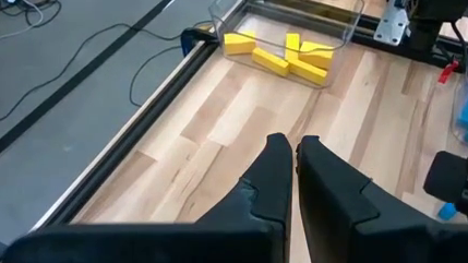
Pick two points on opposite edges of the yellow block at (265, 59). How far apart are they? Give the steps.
True size ≈ 7.9 cm
Opposite edges: (252, 52), (288, 71)
Apparent size = √((288 − 252)² + (71 − 52)²) = 41 px
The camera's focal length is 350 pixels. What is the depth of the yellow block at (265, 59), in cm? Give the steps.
Distance = focal length × true size / apparent size = 350 × 7.9 / 41 = 67.4 cm
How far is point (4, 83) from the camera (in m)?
1.854
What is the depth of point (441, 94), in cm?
62.7
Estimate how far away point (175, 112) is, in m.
0.612
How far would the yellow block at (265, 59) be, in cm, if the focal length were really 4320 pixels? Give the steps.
Distance = focal length × true size / apparent size = 4320 × 7.9 / 41 = 832.4 cm
